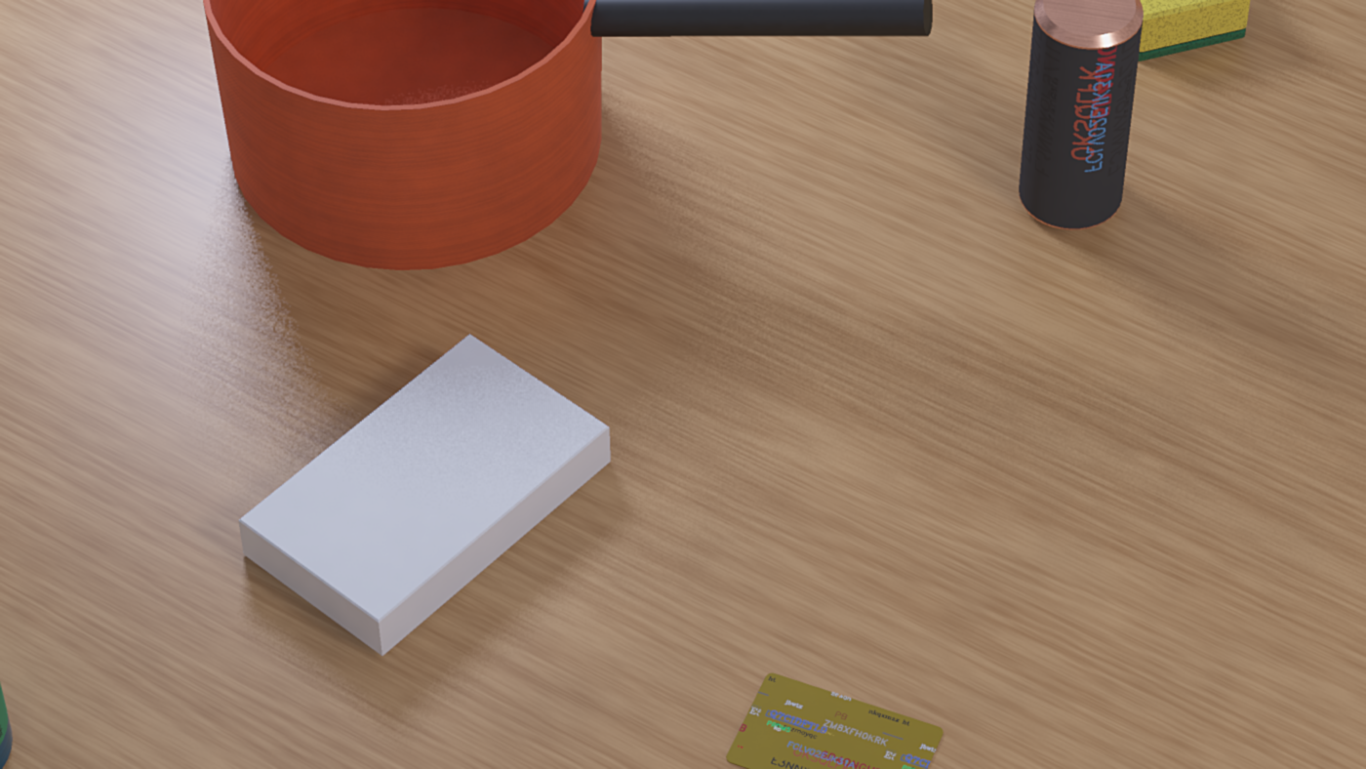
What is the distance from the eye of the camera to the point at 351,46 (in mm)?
1953

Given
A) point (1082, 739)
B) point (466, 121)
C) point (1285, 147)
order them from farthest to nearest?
point (1285, 147)
point (466, 121)
point (1082, 739)

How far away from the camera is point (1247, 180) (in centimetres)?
188.7

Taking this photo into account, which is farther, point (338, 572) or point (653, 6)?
point (653, 6)

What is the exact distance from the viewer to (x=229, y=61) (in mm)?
1797

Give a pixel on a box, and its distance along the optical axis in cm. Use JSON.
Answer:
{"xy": [424, 493], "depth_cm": 171.6}

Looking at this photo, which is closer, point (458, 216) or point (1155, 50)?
point (458, 216)

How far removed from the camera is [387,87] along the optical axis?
1932 mm

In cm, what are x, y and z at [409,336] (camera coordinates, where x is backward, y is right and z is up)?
(-181.9, -13.6, 2.4)

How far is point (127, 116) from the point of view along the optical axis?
6.313ft

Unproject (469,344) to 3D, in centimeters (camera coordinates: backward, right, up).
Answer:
(-177.9, -10.4, 2.0)

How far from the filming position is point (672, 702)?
5.469 feet

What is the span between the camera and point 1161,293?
183.4 cm

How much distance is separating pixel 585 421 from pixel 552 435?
0.059ft

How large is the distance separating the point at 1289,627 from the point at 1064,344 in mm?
200

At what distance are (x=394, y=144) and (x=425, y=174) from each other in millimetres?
26

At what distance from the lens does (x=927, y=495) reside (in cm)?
174.8

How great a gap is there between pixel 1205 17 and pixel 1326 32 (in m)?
0.073
